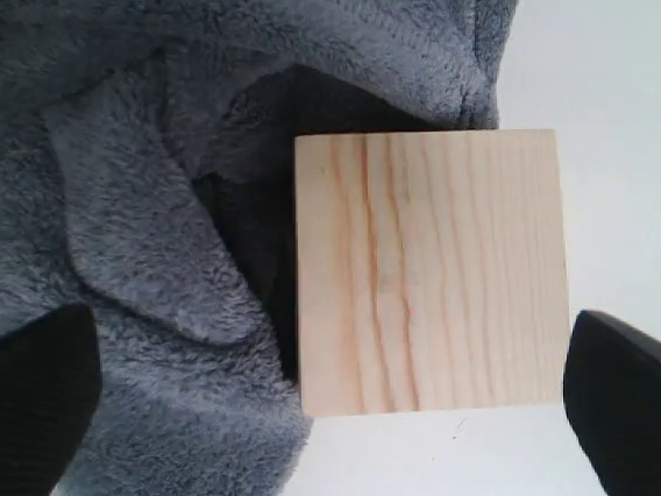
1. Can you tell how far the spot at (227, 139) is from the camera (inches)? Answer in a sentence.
The camera's distance to the spot at (227, 139) comes out to 7.2 in.
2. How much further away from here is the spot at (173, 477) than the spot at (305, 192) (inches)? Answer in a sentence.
Along the optical axis, the spot at (173, 477) is offset behind the spot at (305, 192) by 1.6 in.
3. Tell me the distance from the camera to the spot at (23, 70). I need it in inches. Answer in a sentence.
The z-distance from the camera to the spot at (23, 70) is 6.0 in.
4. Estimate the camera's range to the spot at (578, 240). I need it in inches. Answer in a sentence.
The camera depth at the spot at (578, 240) is 10.0 in.
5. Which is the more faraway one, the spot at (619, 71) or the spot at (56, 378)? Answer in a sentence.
In this photo, of the spot at (619, 71) and the spot at (56, 378), the more distant one is the spot at (619, 71).
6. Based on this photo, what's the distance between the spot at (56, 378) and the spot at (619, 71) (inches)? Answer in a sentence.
From the spot at (56, 378) to the spot at (619, 71) it is 10.0 in.
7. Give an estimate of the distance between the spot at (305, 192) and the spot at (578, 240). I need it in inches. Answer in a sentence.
From the spot at (305, 192) to the spot at (578, 240) it is 5.9 in.
